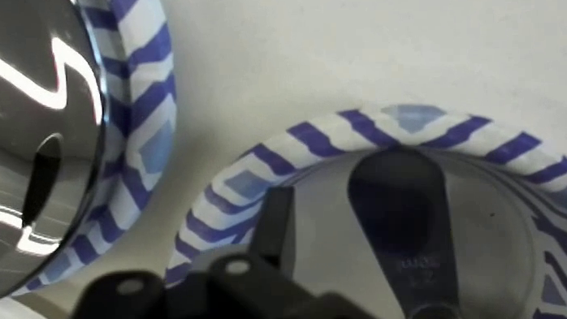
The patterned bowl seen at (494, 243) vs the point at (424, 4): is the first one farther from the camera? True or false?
True.
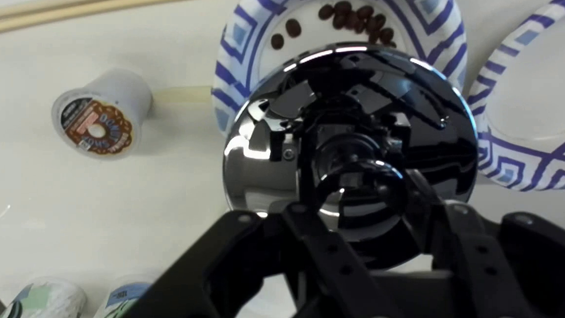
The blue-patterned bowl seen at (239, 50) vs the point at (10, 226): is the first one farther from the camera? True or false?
False.
